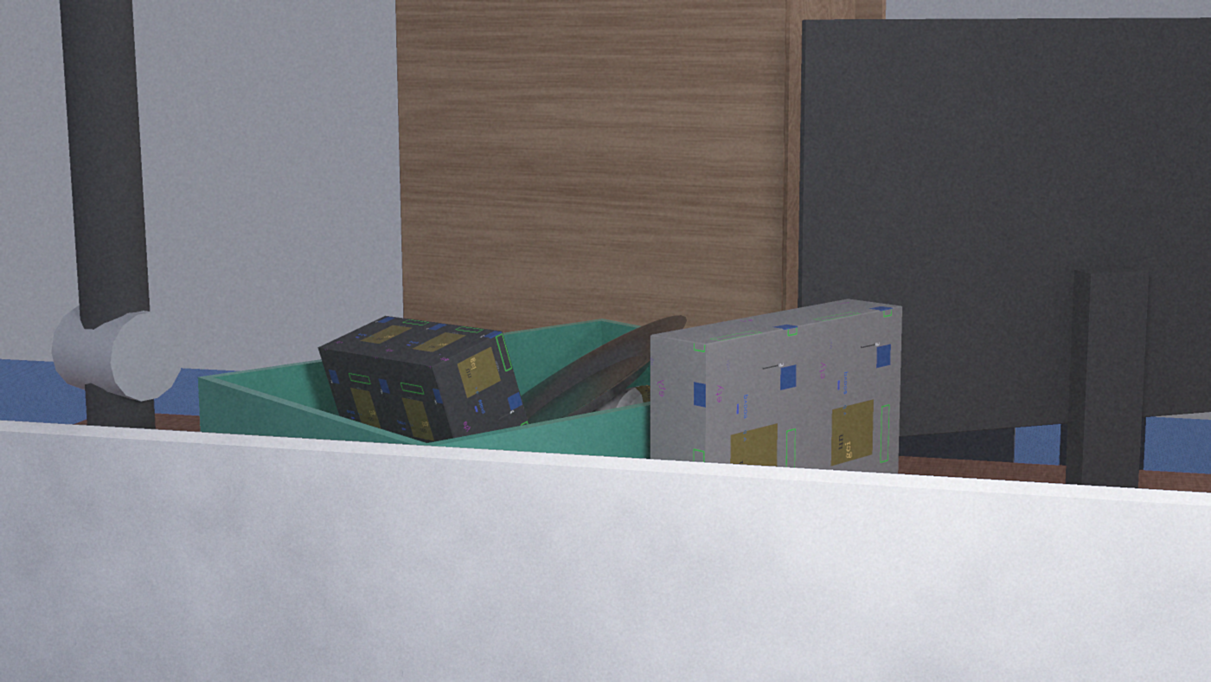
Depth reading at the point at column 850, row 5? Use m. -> 1.77 m.
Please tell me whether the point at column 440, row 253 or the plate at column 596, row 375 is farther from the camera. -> The point at column 440, row 253.
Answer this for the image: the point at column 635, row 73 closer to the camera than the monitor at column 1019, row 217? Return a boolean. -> False
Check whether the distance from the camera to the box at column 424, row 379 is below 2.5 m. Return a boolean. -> True
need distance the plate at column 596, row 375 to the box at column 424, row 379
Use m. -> 0.23 m.
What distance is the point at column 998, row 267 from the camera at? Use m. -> 1.45 m.
